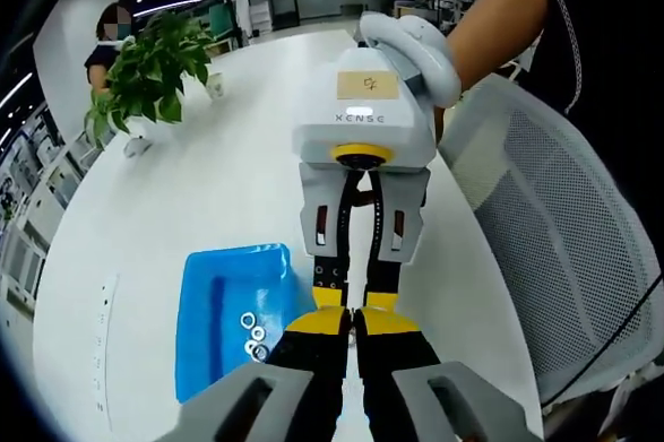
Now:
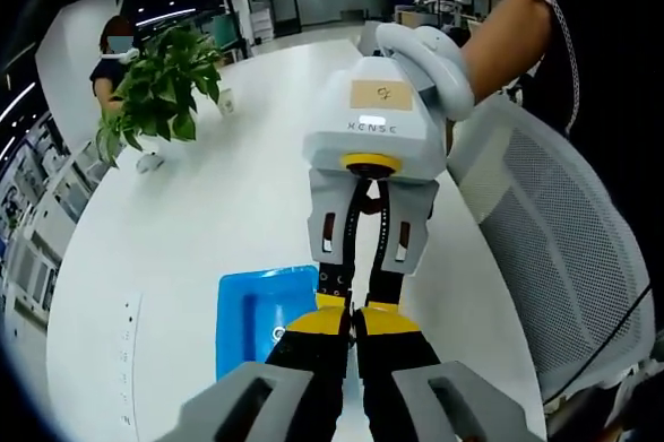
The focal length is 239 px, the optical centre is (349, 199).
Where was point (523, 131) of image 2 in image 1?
[520, 112]
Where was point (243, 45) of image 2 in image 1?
[239, 35]
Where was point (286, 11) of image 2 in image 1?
[285, 4]
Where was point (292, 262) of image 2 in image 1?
[264, 240]
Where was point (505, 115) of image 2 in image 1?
[501, 96]
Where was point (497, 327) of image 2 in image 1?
[493, 321]
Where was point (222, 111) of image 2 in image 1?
[211, 95]
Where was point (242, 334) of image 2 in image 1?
[212, 319]
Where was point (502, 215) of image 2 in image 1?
[499, 200]
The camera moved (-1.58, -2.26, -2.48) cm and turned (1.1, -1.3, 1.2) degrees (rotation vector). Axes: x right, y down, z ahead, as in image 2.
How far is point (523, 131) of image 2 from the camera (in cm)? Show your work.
In image 1: (520, 112)
Lens distortion: too large to triangulate
Depth ≈ 27.6 cm
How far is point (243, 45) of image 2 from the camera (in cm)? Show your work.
In image 1: (239, 35)
Lens distortion: too large to triangulate
Depth ≈ 134.9 cm
